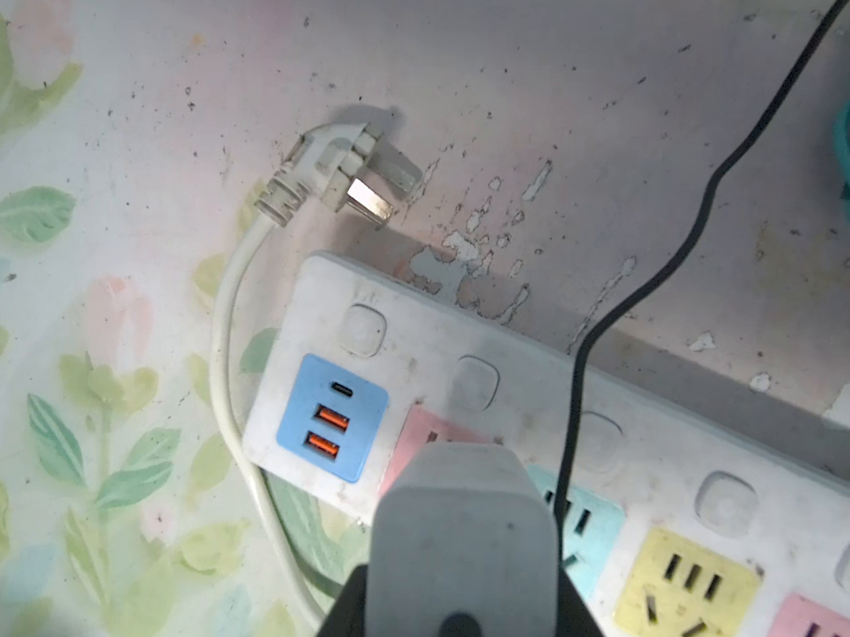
Do you think the blue USB block near (335, 410) is too wide for the gripper fingers if they open to 7.5 centimetres?
=> No
The white plug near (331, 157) won't move. To reach it, does the blue USB block near (335, 410) go up or down in the image?
=> up
